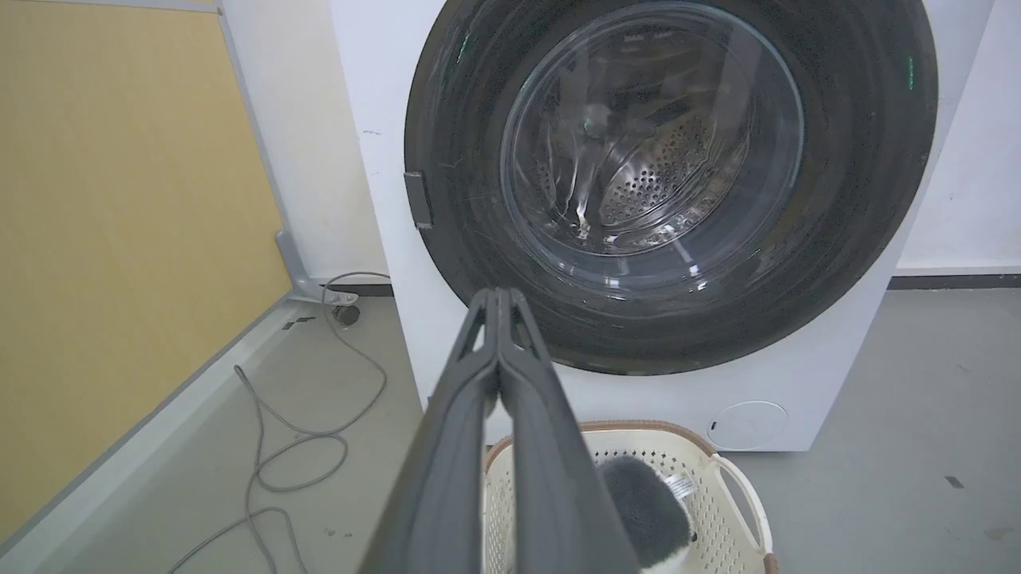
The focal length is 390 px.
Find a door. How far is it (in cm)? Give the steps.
Pixel: (870, 199)
Edges: (408, 187), (916, 187)
Span in pixels = 916 - 408 = 508 px
Real span ~ 49.1 cm
Depth = focal length * real span / span in pixels = 390 * 49.1 / 508 = 37.7 cm
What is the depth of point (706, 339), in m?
0.454
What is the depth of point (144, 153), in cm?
70.8
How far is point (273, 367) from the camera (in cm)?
95.5
